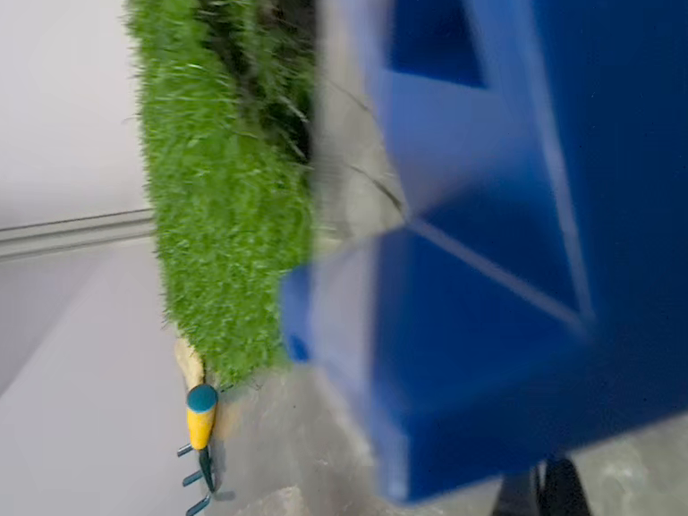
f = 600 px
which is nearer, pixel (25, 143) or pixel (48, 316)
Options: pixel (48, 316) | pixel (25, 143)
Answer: pixel (25, 143)
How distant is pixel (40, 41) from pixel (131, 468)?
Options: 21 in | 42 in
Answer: 21 in
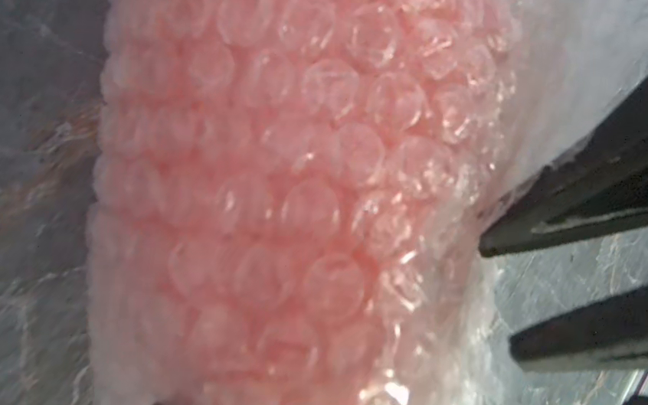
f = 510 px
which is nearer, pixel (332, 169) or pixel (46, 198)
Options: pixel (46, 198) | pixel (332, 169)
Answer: pixel (332, 169)
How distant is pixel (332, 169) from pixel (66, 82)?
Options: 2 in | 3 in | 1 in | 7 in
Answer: 3 in
